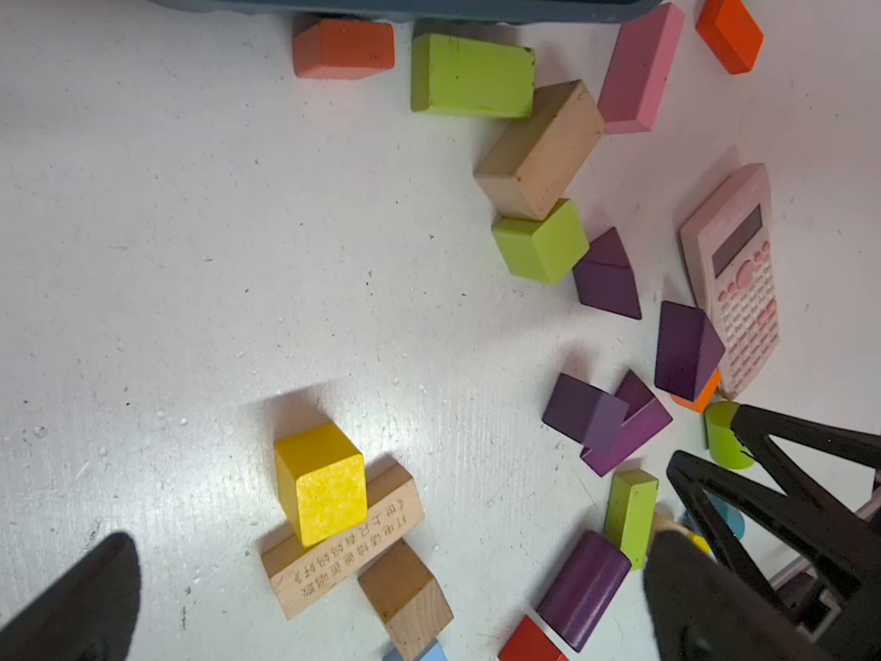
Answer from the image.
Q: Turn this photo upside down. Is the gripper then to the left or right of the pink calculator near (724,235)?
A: right
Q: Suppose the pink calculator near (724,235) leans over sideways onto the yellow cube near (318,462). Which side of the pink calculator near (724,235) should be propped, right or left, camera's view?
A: left
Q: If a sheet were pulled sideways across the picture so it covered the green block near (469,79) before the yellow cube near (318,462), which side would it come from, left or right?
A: right
